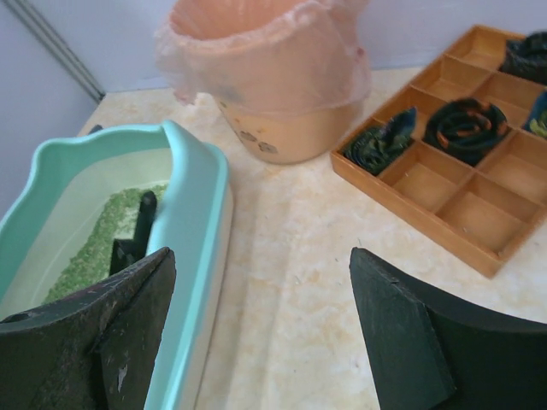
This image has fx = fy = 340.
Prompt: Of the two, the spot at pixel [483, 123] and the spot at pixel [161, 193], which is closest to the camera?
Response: The spot at pixel [483, 123]

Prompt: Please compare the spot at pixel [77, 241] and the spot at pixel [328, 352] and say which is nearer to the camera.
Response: The spot at pixel [328, 352]

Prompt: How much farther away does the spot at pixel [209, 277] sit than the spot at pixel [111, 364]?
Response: Roughly 0.310m

